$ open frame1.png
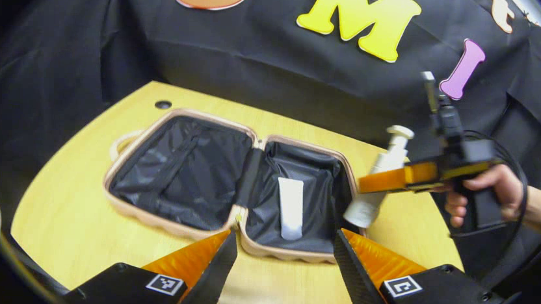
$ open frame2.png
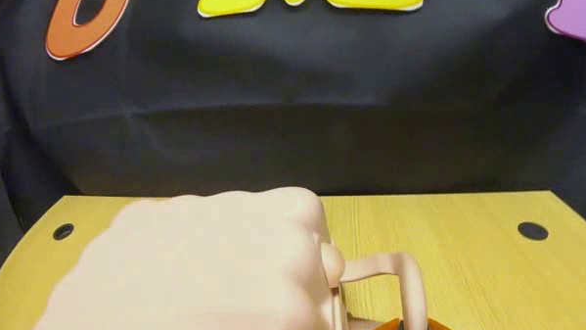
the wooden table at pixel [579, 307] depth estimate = 20 centimeters
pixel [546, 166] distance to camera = 42 centimeters
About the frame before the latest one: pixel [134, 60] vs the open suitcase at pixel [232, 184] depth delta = 21 centimeters
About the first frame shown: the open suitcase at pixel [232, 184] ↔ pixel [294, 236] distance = 14 centimeters
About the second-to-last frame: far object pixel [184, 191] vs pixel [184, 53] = pixel [184, 53]
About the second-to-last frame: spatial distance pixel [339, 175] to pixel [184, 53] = 62 centimeters
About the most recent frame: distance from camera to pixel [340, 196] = 52 centimeters
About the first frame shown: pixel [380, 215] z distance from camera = 44 centimeters
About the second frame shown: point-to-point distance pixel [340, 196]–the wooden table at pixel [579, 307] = 41 centimeters
